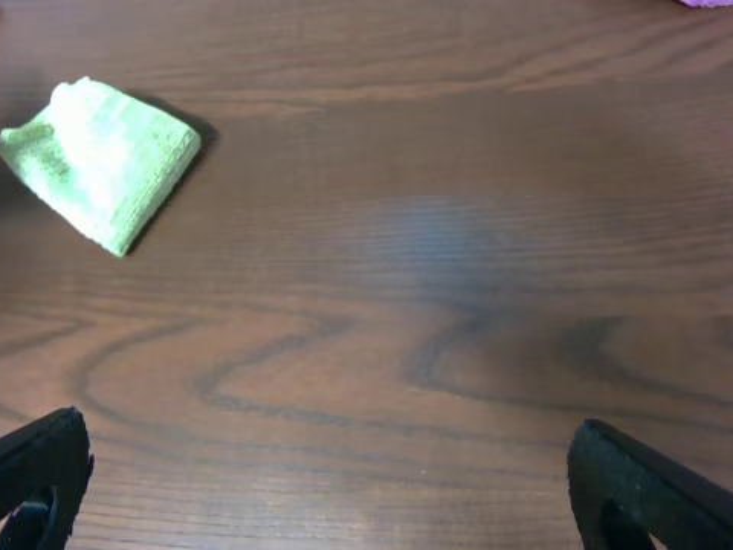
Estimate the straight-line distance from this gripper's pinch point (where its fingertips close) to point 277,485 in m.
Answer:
0.215

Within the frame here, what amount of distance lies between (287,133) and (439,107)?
119mm

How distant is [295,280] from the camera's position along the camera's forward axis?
33.8 centimetres

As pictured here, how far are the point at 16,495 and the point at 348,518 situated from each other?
9.11 inches

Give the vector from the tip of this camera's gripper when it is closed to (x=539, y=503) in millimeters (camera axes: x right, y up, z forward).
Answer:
(98, -85, 172)

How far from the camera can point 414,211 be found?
1.142ft

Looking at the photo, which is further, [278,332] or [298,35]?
[298,35]

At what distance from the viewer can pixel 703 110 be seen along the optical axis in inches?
13.78

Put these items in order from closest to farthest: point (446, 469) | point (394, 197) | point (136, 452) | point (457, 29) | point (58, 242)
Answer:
point (446, 469) → point (136, 452) → point (394, 197) → point (58, 242) → point (457, 29)

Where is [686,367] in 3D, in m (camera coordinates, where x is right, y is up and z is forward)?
(0.174, -0.051, 0.285)

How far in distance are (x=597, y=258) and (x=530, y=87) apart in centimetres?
14.5

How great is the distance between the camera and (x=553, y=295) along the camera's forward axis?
311mm

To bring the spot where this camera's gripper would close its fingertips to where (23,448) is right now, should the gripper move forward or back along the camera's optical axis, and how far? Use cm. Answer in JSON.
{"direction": "back", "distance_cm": 2.2}

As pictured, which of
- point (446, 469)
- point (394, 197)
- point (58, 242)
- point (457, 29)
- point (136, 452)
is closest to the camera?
point (446, 469)

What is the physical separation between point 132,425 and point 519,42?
15.81 inches

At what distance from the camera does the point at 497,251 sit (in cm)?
32.8

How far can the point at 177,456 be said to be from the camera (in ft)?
0.983

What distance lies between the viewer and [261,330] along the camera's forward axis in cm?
32.6

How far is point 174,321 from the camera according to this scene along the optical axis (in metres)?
0.338

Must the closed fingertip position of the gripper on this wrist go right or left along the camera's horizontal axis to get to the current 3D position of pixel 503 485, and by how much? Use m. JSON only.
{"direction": "right", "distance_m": 0.081}

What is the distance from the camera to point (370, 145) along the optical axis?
377 mm

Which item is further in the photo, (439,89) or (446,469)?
(439,89)

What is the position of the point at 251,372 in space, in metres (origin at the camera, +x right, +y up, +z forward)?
(-0.075, -0.063, 0.316)

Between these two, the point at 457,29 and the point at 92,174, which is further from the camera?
the point at 457,29

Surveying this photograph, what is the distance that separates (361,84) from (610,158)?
193 millimetres

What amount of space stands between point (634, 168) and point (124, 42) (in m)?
0.468

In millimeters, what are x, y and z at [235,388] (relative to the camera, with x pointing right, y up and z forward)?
(-84, -73, 312)
